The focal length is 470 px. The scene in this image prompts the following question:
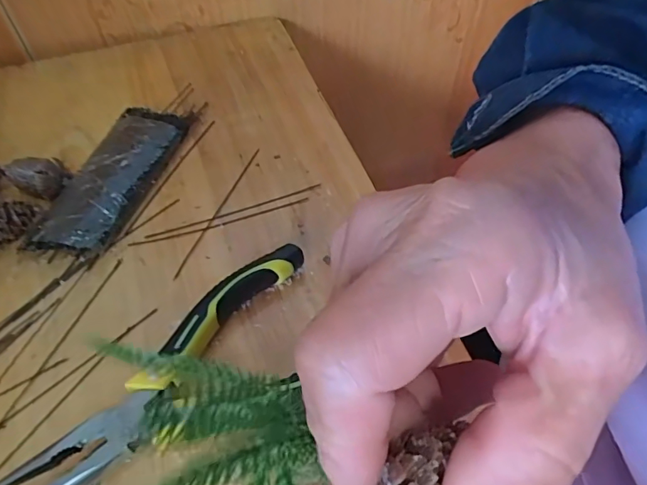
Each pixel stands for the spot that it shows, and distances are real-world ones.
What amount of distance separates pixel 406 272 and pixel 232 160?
21.8cm

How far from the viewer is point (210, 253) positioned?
0.250m

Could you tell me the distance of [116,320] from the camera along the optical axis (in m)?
0.225

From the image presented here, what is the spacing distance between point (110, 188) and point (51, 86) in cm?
13.9

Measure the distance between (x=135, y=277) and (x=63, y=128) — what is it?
138mm

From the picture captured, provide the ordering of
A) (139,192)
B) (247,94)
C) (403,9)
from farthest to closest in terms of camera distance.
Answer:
(403,9) → (247,94) → (139,192)

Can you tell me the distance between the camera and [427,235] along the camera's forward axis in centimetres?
9.6

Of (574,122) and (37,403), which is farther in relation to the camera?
(37,403)

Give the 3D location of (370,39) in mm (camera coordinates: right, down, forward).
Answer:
(44, -187, 437)

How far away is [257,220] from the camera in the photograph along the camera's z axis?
26.3 centimetres

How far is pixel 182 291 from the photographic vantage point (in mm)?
236

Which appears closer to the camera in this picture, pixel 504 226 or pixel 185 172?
pixel 504 226

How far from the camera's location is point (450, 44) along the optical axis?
18.30 inches

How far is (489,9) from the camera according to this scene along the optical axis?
44.9 centimetres

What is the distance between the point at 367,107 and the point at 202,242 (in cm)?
29.1

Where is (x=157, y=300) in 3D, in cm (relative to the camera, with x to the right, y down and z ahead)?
(-8.2, 2.8, 23.2)

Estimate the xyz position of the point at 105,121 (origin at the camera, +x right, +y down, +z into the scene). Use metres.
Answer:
(-0.142, -0.079, 0.307)

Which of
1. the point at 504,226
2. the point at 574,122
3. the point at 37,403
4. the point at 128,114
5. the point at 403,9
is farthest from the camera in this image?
the point at 403,9

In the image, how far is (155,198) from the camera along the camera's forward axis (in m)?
0.271

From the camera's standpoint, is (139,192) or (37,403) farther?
(139,192)

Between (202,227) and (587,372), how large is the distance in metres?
0.204

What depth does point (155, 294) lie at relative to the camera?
234 mm

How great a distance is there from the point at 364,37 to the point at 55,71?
0.257m
